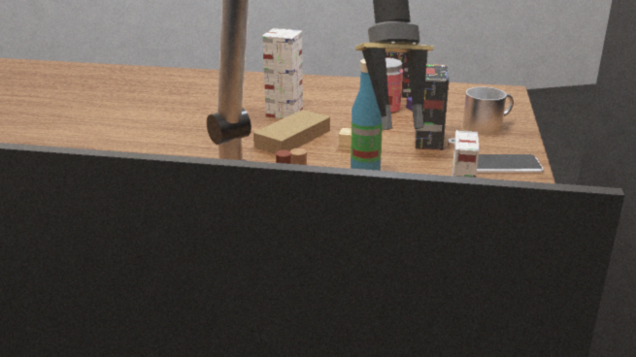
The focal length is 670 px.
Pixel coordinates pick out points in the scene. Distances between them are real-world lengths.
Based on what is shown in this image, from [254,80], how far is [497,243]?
1092 mm

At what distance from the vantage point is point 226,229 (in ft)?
3.299

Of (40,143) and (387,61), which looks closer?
(40,143)

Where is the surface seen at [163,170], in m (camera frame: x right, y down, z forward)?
(-0.225, -0.012, 0.979)

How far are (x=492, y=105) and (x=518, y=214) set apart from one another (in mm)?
622

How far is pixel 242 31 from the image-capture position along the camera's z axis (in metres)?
1.122

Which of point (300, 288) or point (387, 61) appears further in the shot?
point (387, 61)

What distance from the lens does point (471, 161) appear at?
119.8 centimetres

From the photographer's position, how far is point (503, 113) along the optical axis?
151.3 centimetres

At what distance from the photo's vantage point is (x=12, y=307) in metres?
1.155

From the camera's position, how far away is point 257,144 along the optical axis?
1.437 metres

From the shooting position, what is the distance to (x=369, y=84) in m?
1.229

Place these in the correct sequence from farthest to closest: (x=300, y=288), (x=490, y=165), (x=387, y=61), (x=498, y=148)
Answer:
(x=387, y=61) > (x=498, y=148) > (x=490, y=165) > (x=300, y=288)

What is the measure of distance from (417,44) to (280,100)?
2.465ft

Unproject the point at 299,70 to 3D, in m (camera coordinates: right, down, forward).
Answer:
(-0.044, -0.257, 1.587)

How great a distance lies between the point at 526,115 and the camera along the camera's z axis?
1616mm

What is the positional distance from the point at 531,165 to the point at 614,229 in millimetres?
460

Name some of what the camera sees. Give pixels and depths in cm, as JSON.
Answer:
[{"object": "mug", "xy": [485, 110], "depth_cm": 148.8}, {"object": "box", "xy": [291, 132], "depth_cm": 143.2}, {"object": "bottle", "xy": [365, 126], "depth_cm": 125.0}]
